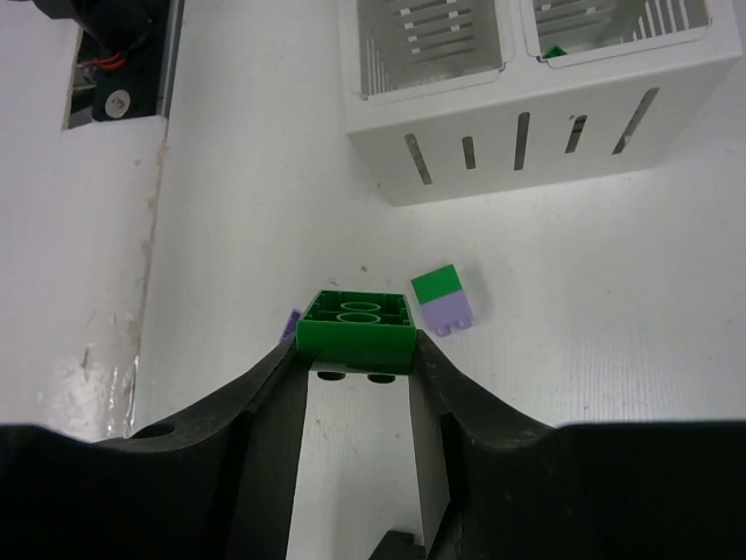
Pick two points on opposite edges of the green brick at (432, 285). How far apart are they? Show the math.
Actual size ≈ 3.1 cm
Edges: (414, 292), (457, 276)
Apparent size = √((457 − 414)² + (292 − 276)²) = 46 px
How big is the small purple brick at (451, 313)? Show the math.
Actual size ≈ 3.0 cm
Edges: (427, 322), (469, 307)
Apparent size = √((469 − 427)² + (322 − 307)²) = 45 px
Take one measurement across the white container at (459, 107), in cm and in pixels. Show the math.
Actual size ≈ 18.8 cm
Edges: (345, 102), (702, 102)
Apparent size = 702 − 345 = 357 px
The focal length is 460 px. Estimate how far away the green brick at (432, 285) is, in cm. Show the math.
Distance from the camera = focal length × actual size / apparent size = 460 × 3.1 / 46 = 31.0 cm
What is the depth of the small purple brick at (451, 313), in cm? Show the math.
Distance from the camera = focal length × actual size / apparent size = 460 × 3.0 / 45 = 30.7 cm
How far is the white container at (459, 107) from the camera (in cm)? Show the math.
Distance from the camera = focal length × actual size / apparent size = 460 × 18.8 / 357 = 24.2 cm
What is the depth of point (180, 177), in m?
0.430
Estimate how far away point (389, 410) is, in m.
0.344
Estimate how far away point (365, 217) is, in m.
0.375
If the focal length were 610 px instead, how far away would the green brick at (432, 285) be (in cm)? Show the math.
Distance from the camera = focal length × actual size / apparent size = 610 × 3.1 / 46 = 41.1 cm
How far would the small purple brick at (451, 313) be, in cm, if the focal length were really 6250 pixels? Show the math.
Distance from the camera = focal length × actual size / apparent size = 6250 × 3.0 / 45 = 416.7 cm
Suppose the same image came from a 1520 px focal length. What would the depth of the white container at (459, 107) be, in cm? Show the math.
Distance from the camera = focal length × actual size / apparent size = 1520 × 18.8 / 357 = 80.0 cm
